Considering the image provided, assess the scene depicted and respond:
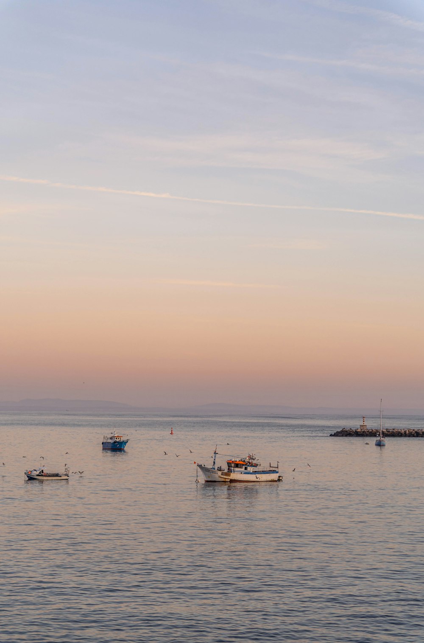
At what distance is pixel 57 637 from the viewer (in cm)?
3878

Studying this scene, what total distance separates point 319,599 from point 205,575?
31.0 feet

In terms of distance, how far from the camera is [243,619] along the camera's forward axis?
42.0 m

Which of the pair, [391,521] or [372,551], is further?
[391,521]

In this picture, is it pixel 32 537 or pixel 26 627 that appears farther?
pixel 32 537

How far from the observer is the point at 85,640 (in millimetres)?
38281

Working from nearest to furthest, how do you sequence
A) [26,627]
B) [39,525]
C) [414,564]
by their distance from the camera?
1. [26,627]
2. [414,564]
3. [39,525]

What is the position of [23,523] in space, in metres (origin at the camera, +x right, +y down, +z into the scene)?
(-19.95, 21.32, 71.31)

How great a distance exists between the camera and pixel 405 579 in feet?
167

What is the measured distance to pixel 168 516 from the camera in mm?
76125

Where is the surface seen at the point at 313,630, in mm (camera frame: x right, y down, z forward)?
(6108, 18513, 40344)

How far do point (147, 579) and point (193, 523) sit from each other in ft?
75.3

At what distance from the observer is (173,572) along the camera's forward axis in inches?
2048

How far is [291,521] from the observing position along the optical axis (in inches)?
2918

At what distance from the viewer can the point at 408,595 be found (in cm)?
4722

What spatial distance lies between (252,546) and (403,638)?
78.4 ft

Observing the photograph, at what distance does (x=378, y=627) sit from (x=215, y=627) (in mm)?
9910

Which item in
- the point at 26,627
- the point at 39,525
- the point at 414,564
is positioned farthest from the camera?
the point at 39,525

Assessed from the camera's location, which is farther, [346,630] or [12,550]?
[12,550]

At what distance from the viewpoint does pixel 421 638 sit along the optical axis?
39.0m

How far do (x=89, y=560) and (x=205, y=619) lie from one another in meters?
15.8

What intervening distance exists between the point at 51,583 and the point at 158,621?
35.6ft

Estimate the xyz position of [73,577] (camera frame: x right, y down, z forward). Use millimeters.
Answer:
(-10251, 18959, 50031)
